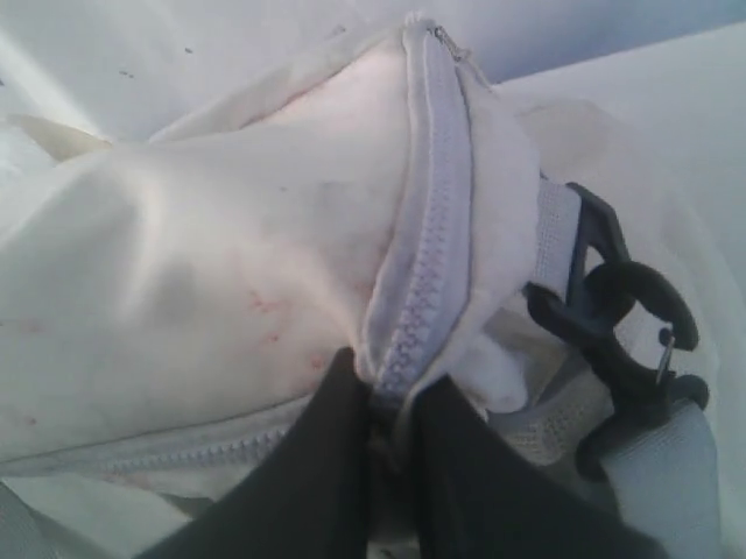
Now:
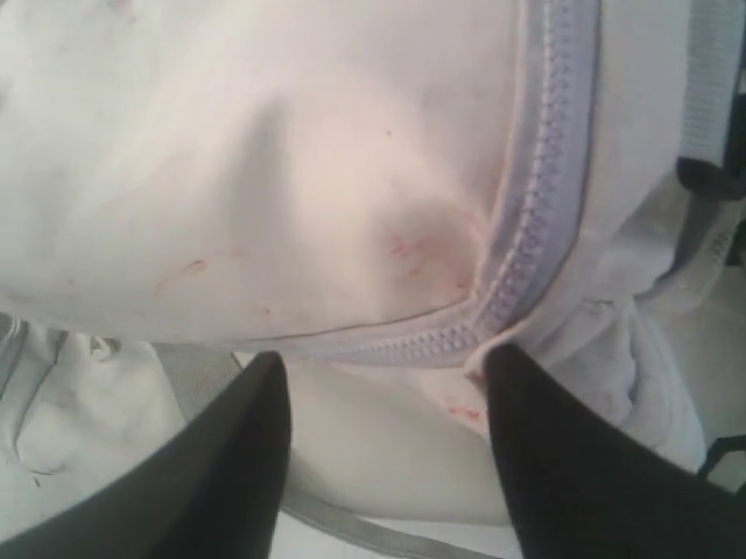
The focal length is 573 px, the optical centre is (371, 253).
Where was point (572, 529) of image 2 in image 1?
on the gripper
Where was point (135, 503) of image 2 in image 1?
on the gripper
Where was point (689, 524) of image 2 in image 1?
on the gripper
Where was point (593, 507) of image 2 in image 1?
on the gripper
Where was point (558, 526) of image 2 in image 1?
on the gripper
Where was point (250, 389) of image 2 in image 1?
on the gripper
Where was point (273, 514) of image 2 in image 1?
on the gripper
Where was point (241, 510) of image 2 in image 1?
on the gripper
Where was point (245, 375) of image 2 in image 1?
on the gripper
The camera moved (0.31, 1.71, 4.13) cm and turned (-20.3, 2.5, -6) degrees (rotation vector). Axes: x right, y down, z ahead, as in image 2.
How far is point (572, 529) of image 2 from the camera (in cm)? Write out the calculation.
Match in image 1: it moves with the camera, so can't triangulate
Estimated depth ≈ 7.4 cm
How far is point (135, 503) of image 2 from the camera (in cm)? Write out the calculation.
Match in image 1: it moves with the camera, so can't triangulate
Estimated depth ≈ 6.9 cm
